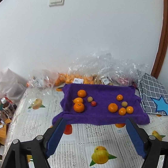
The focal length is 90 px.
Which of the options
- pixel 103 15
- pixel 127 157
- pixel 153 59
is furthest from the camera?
pixel 153 59

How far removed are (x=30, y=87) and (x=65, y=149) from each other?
1.050 feet

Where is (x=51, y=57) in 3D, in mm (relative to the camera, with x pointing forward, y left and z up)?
(558, 213, 170)

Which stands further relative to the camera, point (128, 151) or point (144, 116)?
point (144, 116)

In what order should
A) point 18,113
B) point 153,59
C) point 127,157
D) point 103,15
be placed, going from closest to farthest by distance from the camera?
point 127,157 < point 18,113 < point 103,15 < point 153,59

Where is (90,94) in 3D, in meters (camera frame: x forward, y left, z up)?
(0.464, -0.034, -0.051)

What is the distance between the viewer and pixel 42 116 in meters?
0.337

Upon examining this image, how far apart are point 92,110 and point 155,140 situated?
12.96 inches

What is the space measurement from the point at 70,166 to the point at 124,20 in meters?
0.768

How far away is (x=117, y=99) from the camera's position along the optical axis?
421 mm

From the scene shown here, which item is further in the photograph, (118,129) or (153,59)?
(153,59)

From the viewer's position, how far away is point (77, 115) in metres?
0.312

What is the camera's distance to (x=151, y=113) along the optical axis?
1.115 ft

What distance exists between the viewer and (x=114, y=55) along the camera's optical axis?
1.919 feet

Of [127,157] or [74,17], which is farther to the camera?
[74,17]

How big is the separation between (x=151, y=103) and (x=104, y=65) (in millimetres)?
354

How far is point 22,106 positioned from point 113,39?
0.644 metres

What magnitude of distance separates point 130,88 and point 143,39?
413 mm

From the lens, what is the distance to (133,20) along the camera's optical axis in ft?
1.473

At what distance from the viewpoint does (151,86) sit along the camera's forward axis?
0.473 meters

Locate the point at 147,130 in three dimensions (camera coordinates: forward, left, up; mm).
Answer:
(273, -255, -185)

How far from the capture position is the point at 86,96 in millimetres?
444

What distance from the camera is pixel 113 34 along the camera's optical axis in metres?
0.510
